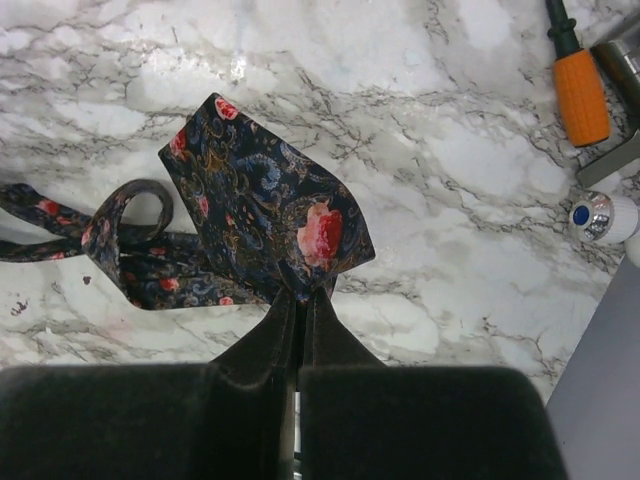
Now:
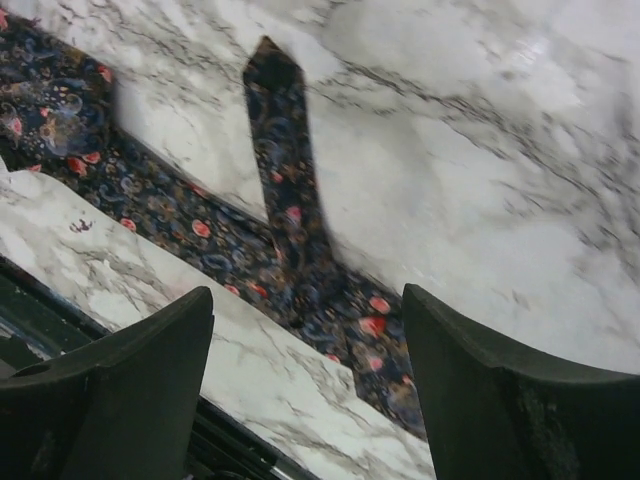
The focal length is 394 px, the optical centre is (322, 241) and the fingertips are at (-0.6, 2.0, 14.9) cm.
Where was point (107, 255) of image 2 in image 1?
[46, 323]
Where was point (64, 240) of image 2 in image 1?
[9, 327]
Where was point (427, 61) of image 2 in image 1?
[190, 93]
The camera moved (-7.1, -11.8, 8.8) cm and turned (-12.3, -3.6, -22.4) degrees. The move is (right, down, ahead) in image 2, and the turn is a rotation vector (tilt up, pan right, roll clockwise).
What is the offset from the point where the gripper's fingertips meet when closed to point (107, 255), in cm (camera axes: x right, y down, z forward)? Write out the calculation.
In image 1: (46, 323)
Lens distortion: small
Corrected for the turn = (46, 323) rotated by (12.3, 3.6, 22.4) degrees = (85, 136)
Disparity in y = 136 - 255 = -119 px
Pixels from centre = 136 - 241 = -105 px
Depth = (focal length × move down - pixels from centre × move ahead) / disparity = (394 × (-11.8) - (-105) × 8.8) / (-119) = (-4649.2 - (-924)) / (-119) = -3725.2 / (-119) = 31.3 cm
Right of the camera ≈ -17.3 cm
Down from the camera ≈ 1.1 cm
From the fingertips = (right, down, depth) - fingertips = (-17.3, 1.1, 31.3) - (-0.6, 2.0, 14.9) = (-16.7, -0.9, 16.4) cm
Between the fingers? no
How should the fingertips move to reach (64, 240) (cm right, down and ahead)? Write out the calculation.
In image 1: (9, 327)
Lens distortion: small
Corrected for the turn = (9, 327) rotated by (12.3, 3.6, 22.4) degrees = (52, 126)
Disparity in y = 126 - 240 = -114 px
Pixels from centre = 126 - 241 = -115 px
Depth = (focal length × move down - pixels from centre × move ahead) / disparity = (394 × (-11.8) - (-115) × 8.8) / (-114) = (-4649.2 - (-1012)) / (-114) = -3637.2 / (-114) = 31.9 cm
Right of the camera ≈ -21.2 cm
Down from the camera ≈ -0.1 cm
From the fingertips = (right, down, depth) - fingertips = (-21.2, -0.1, 31.9) - (-0.6, 2.0, 14.9) = (-20.6, -2.1, 17.0) cm
Between the fingers? no
